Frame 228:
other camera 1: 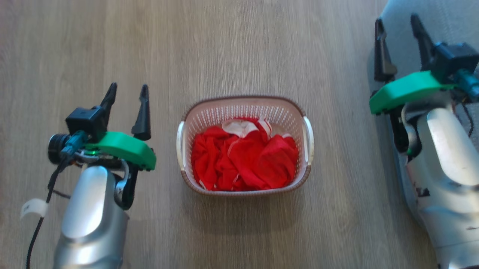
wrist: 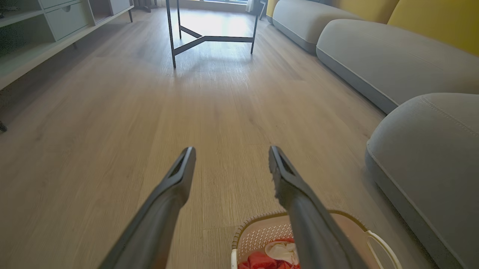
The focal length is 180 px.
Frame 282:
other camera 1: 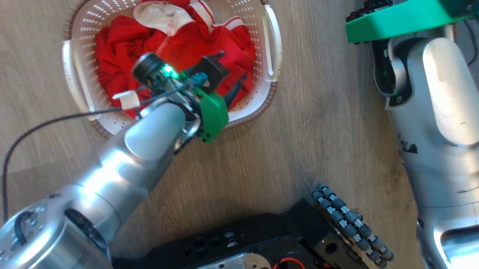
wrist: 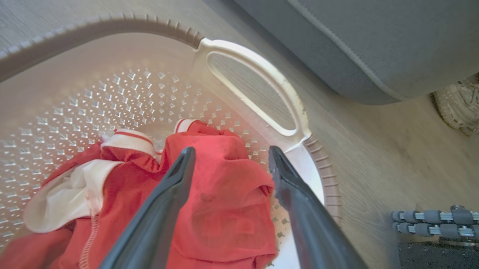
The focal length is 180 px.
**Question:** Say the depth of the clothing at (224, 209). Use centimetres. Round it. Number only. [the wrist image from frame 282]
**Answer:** 15

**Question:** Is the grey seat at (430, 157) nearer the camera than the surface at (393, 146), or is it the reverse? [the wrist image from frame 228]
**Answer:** grey seat at (430, 157)

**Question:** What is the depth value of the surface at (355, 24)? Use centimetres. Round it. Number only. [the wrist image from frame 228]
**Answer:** 123

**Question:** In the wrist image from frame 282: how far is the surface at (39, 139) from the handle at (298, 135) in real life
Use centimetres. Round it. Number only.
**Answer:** 20

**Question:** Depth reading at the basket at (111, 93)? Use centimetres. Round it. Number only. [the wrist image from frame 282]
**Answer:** 16

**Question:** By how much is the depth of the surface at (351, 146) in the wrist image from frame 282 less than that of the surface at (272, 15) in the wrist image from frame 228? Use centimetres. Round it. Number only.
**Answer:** 201

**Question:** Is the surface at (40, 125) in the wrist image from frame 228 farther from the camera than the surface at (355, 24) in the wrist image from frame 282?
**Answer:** yes

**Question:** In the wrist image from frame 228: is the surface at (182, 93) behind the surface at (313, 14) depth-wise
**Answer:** no

